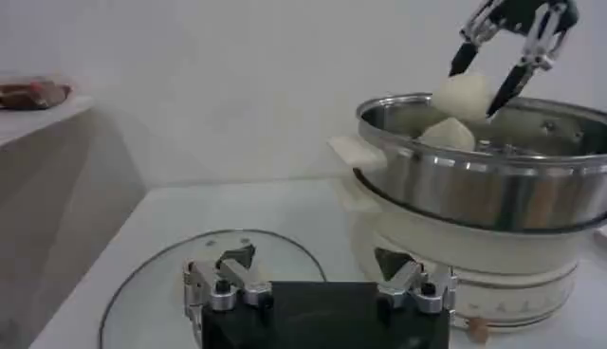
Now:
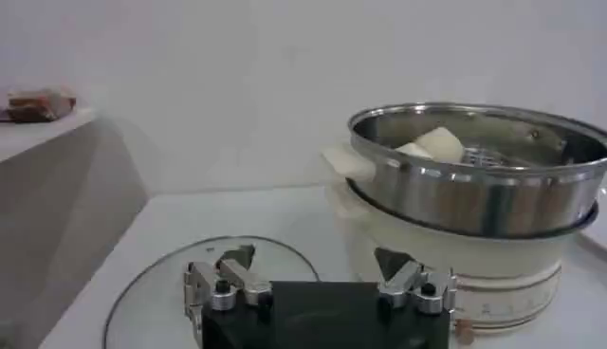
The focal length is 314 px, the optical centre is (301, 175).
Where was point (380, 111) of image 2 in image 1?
[389, 100]
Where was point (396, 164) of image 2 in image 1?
[408, 153]
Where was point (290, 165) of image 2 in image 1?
[292, 157]
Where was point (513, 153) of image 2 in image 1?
[528, 144]
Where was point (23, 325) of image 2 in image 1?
[18, 320]
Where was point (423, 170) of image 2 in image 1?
[436, 159]
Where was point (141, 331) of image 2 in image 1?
[139, 328]
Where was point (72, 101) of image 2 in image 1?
[67, 88]
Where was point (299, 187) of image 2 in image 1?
[301, 180]
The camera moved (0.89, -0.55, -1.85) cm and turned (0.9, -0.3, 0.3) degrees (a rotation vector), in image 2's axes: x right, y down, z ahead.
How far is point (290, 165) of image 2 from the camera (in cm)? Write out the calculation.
Same point in image 1: (292, 157)
Lens distortion: small
Corrected for the turn = (292, 157) rotated by (-0.9, 0.3, -0.3) degrees = (294, 162)
Disparity in x = 294 - 290 = 4 px, too small to triangulate
Depth by eye ≈ 72.3 cm
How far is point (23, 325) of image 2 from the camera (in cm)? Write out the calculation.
Same point in image 1: (18, 320)
Lens distortion: small
Corrected for the turn = (18, 320) rotated by (-0.9, 0.3, -0.3) degrees = (20, 327)
Disparity in x = 20 - 23 = -3 px, too small to triangulate
Depth by eye ≈ 88.7 cm
